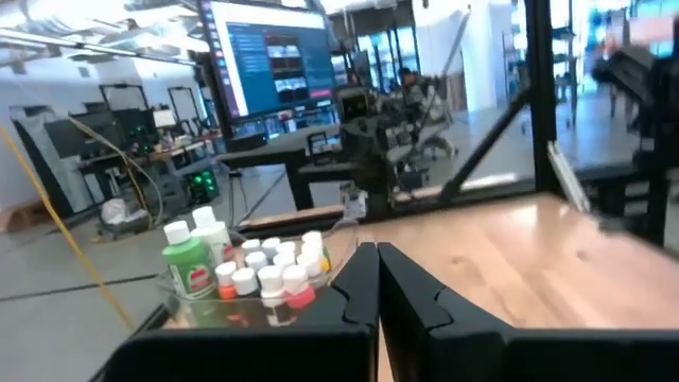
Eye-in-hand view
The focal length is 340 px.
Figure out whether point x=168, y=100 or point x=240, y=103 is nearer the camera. point x=240, y=103
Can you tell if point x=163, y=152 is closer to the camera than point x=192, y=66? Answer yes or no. yes
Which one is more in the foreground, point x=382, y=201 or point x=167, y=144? point x=382, y=201
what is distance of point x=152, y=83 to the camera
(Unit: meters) about 4.4 m
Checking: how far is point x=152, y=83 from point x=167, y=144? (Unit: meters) about 0.9 m
